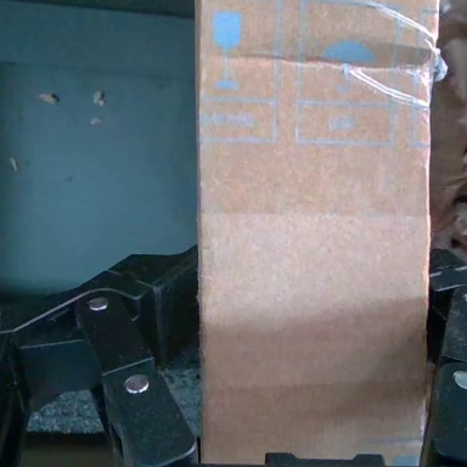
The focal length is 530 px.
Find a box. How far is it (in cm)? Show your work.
Position in the image: (314, 158)
Edge pixels: (200, 189), (426, 189)
Apparent span = 426 - 200 = 226 px
Actual span: about 5.0 cm
Depth = focal length * actual span / apparent span = 530 * 5.0 / 226 = 11.7 cm
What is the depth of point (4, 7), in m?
0.33
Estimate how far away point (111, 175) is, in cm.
37.8
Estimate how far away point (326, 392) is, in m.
0.12
